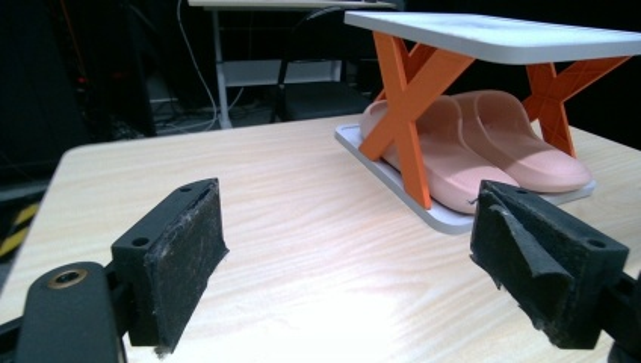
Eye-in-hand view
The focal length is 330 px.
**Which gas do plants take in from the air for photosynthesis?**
Carbon dioxide

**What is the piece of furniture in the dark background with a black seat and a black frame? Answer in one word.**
Chair

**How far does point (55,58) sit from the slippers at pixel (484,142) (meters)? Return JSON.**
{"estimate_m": 1.551}

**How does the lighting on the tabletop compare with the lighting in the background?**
Bright tabletop, dark background

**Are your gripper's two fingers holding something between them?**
No, nothing is between them.

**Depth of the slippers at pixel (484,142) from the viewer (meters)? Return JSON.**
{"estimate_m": 0.397}

